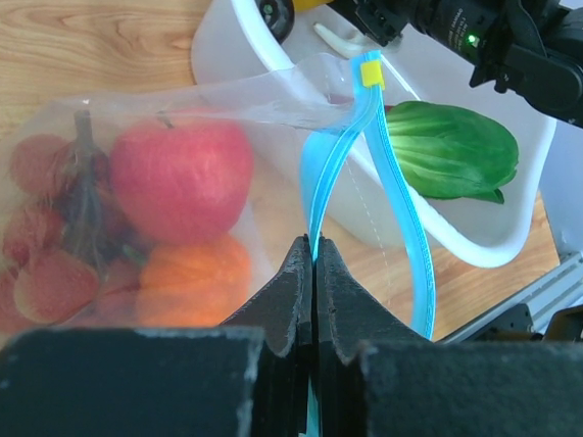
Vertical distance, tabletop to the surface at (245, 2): 5.8 inches.
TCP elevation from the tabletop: 9.3 inches.
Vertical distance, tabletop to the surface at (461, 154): 4.8 inches.
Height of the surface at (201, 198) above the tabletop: 5.5 inches.
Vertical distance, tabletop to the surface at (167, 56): 0.0 inches.
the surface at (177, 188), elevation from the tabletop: 5.4 inches.
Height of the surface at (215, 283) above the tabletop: 4.9 inches.
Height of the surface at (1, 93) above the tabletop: 0.0 inches.
